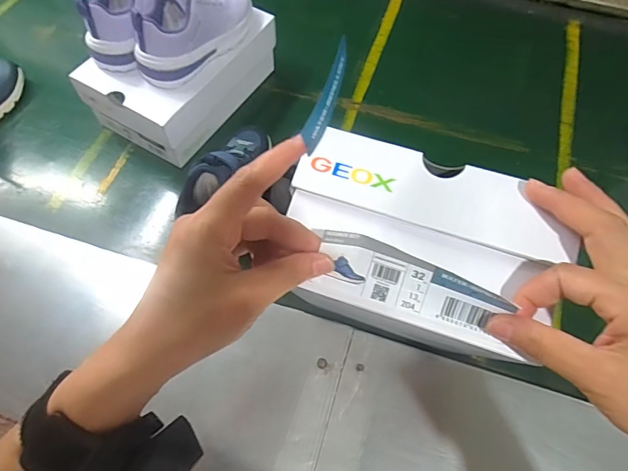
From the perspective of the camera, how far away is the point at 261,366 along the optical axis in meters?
0.49

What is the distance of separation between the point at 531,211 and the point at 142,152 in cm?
57.2

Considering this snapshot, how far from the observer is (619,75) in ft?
2.60

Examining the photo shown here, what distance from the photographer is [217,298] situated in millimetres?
232

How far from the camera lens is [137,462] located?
252mm

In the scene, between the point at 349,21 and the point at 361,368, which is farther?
the point at 349,21

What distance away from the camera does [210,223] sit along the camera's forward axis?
9.24 inches

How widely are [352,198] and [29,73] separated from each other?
69.5cm

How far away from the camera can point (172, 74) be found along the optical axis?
57.0 centimetres

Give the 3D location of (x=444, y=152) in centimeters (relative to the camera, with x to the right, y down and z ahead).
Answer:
(20.0, -12.7, 65.6)

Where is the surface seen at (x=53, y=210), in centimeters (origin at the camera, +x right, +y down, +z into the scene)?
(-36.9, -3.5, 60.3)

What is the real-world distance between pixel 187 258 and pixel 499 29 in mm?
858

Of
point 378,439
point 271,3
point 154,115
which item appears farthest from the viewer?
point 271,3

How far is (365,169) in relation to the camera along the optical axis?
0.954 ft

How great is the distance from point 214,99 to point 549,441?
1.991 feet

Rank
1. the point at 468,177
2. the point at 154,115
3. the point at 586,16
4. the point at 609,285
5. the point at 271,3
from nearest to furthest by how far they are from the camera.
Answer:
1. the point at 609,285
2. the point at 468,177
3. the point at 154,115
4. the point at 586,16
5. the point at 271,3

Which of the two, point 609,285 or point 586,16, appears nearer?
point 609,285

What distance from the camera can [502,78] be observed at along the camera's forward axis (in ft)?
2.68

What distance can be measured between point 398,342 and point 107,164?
0.50 metres

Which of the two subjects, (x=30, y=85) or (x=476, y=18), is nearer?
(x=30, y=85)

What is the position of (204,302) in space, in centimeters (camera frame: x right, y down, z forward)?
(-5.9, 3.6, 23.0)

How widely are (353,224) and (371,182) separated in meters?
0.03

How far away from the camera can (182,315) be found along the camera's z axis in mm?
228
